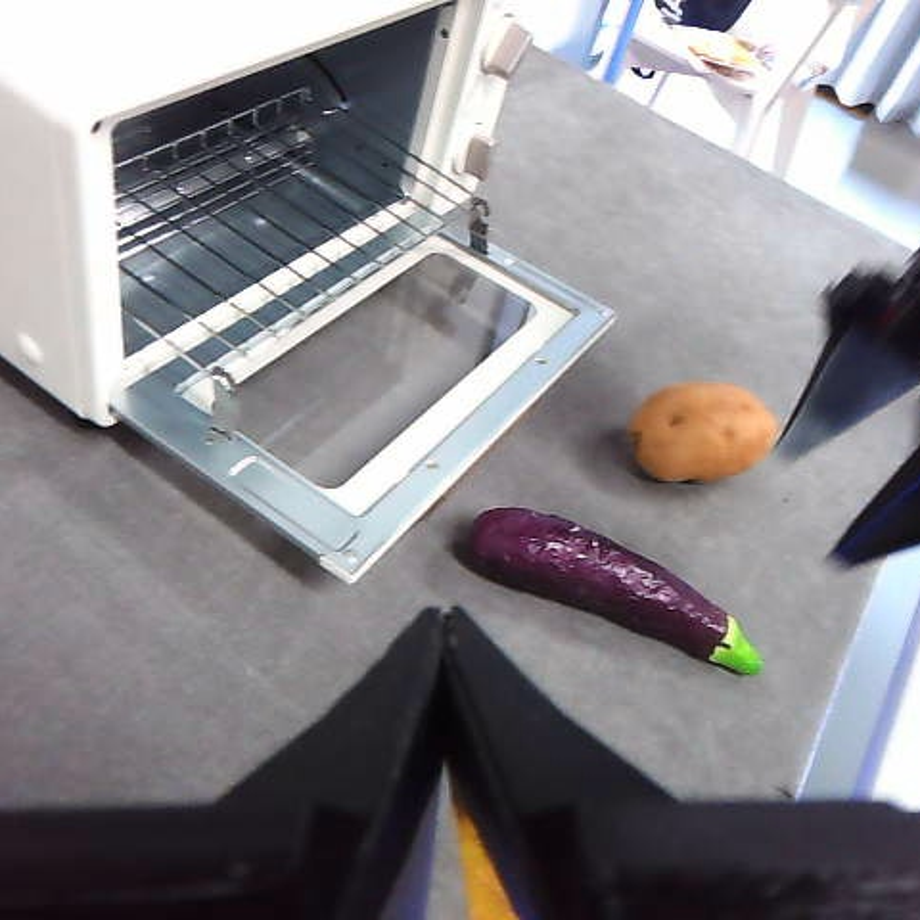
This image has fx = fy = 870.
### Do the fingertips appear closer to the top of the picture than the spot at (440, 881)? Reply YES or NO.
YES.

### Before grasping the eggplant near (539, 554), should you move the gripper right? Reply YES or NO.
YES

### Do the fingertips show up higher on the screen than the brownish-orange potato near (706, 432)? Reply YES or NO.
NO.

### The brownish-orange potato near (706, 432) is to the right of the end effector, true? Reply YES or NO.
YES

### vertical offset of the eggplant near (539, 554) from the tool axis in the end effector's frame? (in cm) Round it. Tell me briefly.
You'd move 14 centimetres down.

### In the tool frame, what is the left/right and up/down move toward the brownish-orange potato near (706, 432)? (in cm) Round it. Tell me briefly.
It's 16 centimetres right and 10 centimetres down.

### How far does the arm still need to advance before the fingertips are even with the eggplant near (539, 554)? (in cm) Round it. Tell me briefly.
Around 31 centimetres to go.

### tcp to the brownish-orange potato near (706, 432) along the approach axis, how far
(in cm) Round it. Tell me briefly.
Estimated 39 centimetres.

